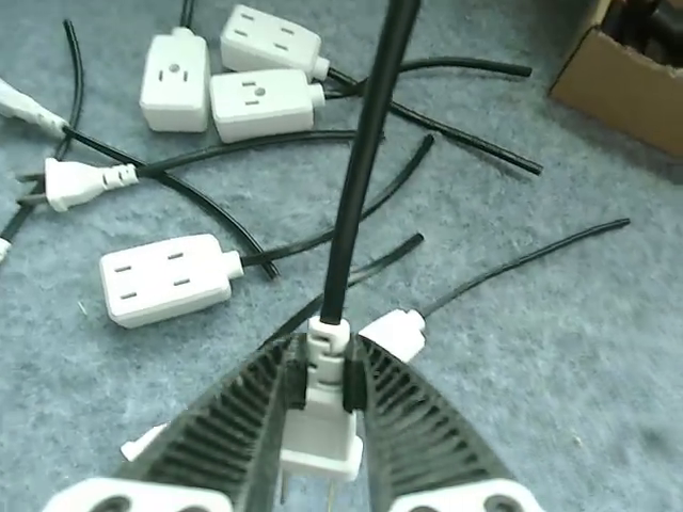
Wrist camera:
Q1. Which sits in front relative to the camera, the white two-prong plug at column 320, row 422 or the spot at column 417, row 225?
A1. white two-prong plug at column 320, row 422

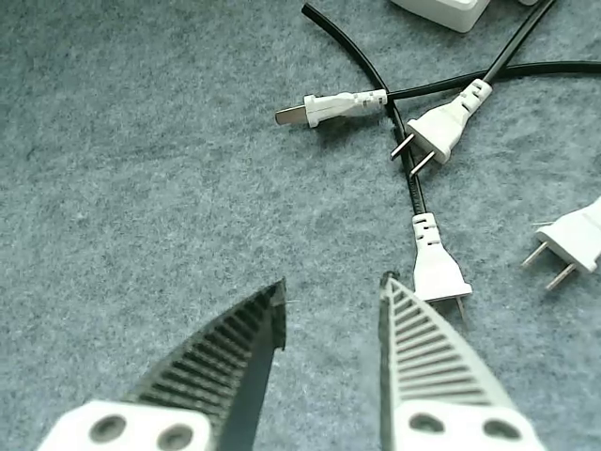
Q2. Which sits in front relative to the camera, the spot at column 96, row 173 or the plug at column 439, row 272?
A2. plug at column 439, row 272

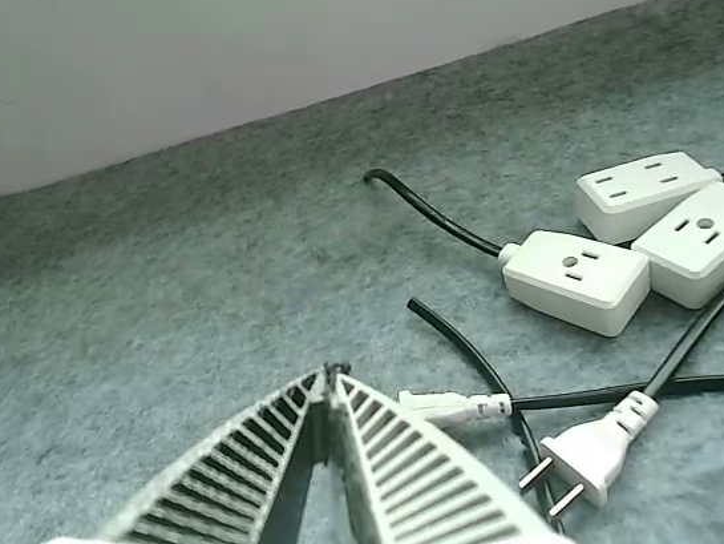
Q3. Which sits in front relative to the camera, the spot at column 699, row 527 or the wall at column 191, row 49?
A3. spot at column 699, row 527

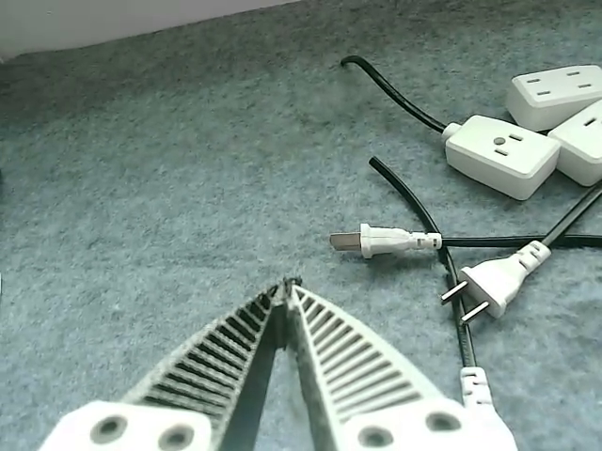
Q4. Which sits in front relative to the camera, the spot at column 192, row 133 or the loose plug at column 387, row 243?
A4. loose plug at column 387, row 243

